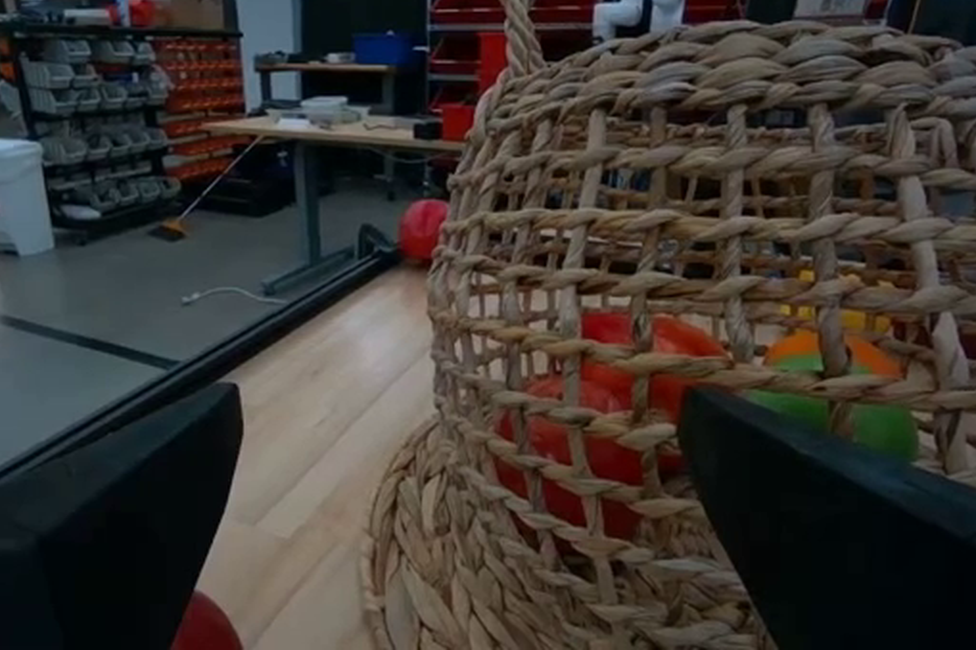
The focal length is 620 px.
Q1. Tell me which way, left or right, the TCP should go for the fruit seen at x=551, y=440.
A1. Should be right.

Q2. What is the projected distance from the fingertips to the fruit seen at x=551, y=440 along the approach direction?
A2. 0.067 m from the fingertips.

